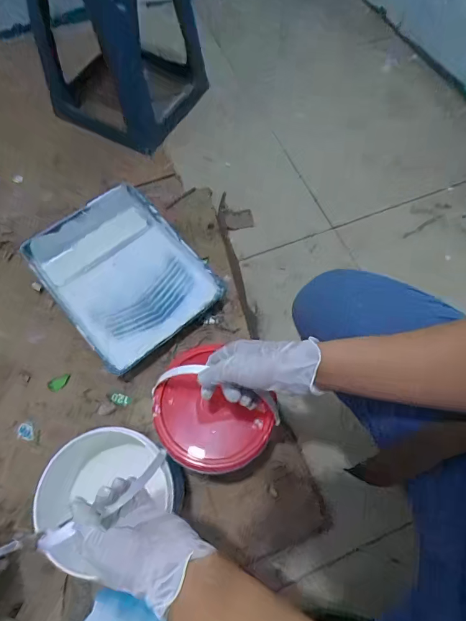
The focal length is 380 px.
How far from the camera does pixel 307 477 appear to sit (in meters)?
0.667

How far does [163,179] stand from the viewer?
951 mm

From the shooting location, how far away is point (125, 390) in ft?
2.393

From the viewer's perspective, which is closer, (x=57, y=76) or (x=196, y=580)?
(x=196, y=580)

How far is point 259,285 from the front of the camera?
2.749 ft

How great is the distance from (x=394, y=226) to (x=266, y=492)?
64.2 cm

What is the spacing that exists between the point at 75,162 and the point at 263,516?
94.5 cm

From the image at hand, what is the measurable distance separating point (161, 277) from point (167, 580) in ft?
1.934

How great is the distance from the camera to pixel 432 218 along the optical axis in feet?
3.000

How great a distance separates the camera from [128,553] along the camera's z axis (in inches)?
12.93

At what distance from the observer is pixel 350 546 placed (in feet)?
2.045

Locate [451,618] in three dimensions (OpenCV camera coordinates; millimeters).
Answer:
(195, 275, 336)

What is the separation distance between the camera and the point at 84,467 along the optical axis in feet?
1.678

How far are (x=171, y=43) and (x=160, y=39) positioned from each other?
0.032m

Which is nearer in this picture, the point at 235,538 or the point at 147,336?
the point at 235,538

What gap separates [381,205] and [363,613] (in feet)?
4.131

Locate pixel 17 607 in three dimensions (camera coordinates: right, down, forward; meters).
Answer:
(-0.331, 0.458, 0.581)

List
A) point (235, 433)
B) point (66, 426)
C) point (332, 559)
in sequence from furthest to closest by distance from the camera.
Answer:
point (66, 426)
point (332, 559)
point (235, 433)

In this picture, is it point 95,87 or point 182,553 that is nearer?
point 182,553

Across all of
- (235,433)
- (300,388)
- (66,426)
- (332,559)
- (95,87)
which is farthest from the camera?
(95,87)

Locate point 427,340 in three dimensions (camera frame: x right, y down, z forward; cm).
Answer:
(18.3, 2.8, 35.5)

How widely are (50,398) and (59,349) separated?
9.6cm

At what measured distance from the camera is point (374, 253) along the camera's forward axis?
874mm
